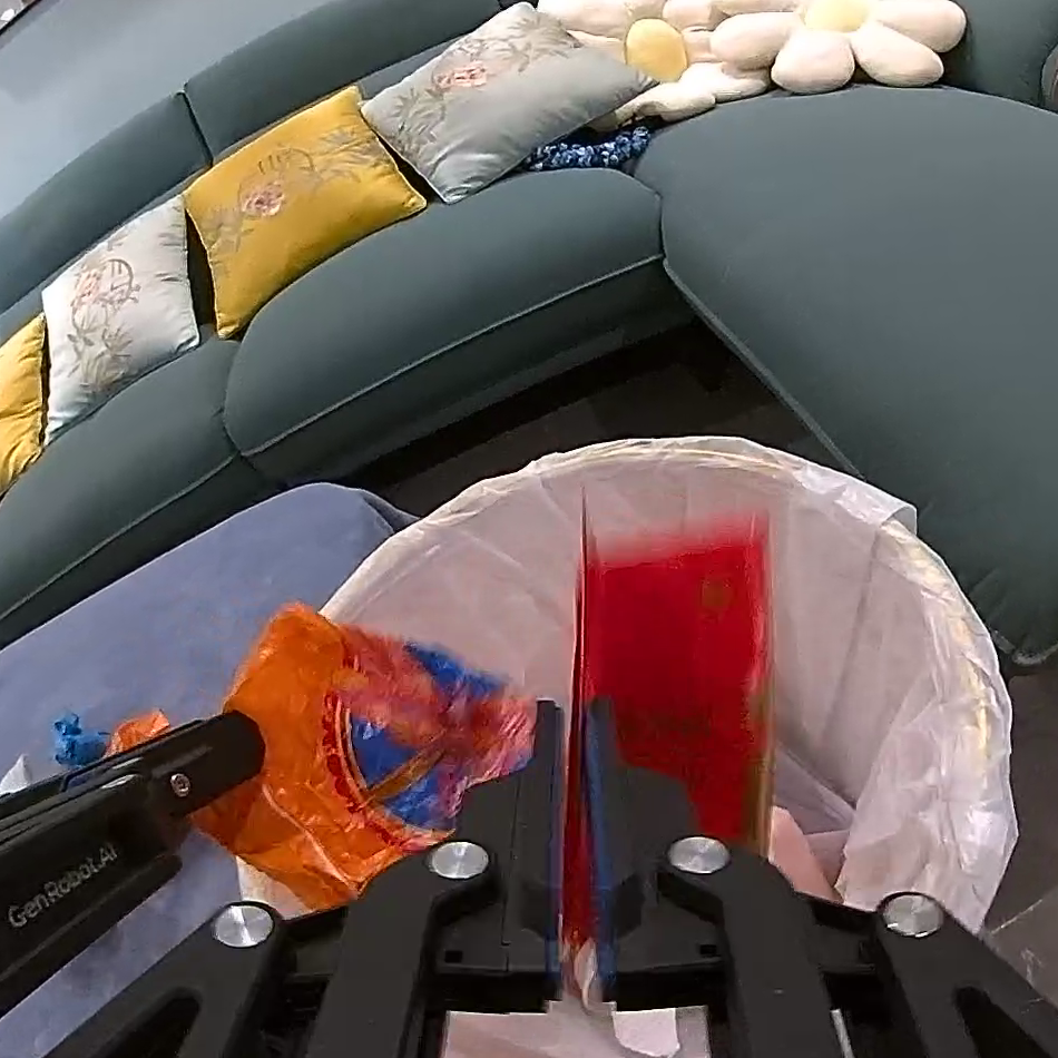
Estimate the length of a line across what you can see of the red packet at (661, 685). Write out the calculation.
Physical size ≈ 4.0 cm
Endpoints: (575, 686), (770, 684)
Apparent size = √((770 − 575)² + (686 − 684)²) = 195 px
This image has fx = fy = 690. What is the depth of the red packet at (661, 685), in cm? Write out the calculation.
Distance from the camera = focal length × physical size / apparent size = 690 × 4.0 / 195 = 14.2 cm
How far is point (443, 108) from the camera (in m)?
1.004
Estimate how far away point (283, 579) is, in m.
0.454
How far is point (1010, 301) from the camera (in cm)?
46.7
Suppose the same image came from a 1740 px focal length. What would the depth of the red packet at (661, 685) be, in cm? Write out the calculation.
Distance from the camera = focal length × physical size / apparent size = 1740 × 4.0 / 195 = 35.7 cm
